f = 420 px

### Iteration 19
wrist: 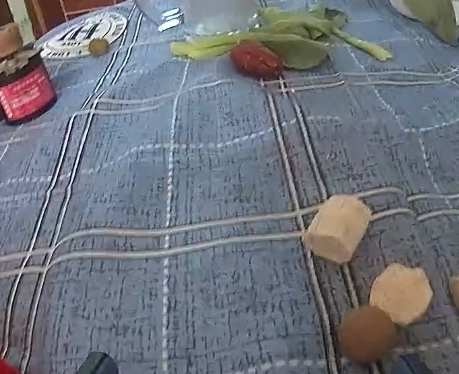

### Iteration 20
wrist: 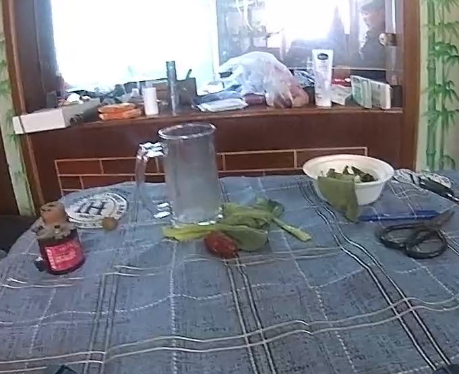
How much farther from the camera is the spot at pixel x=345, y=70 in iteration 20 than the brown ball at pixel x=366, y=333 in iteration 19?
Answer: 40.9 inches.
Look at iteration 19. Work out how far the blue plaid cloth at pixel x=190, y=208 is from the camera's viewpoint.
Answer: About 8.9 inches.
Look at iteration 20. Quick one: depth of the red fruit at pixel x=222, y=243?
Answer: About 20.5 inches.
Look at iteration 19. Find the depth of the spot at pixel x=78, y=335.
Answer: About 6.8 inches.
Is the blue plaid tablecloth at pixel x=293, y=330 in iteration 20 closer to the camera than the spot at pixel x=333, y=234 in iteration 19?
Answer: No.
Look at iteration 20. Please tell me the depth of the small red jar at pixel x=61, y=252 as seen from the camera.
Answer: About 19.9 inches.
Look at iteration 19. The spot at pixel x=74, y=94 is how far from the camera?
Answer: About 14.7 inches.
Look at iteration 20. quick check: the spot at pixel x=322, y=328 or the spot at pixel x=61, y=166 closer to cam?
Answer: The spot at pixel x=322, y=328.
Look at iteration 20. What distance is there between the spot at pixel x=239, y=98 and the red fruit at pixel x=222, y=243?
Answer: About 30.2 inches.
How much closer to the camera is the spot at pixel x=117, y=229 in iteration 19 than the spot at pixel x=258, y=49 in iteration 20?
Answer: 39.5 inches.
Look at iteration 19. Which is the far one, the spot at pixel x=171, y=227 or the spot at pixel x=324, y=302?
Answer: The spot at pixel x=171, y=227.
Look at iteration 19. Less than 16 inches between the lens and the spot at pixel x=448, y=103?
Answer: Yes.
